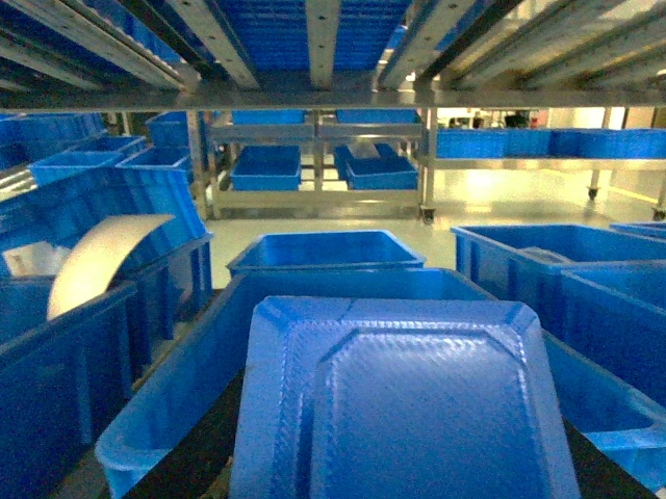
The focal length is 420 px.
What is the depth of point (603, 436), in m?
0.236
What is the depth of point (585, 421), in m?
0.313
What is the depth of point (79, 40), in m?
0.538
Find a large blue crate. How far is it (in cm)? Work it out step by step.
Position in the image: (355, 382)
Edges: (242, 398), (556, 398)
Size in pixels = 556 - 242 = 314 px
Real size ≈ 4.8 cm
Depth = focal length × real size / size in pixels = 420 × 4.8 / 314 = 6.4 cm
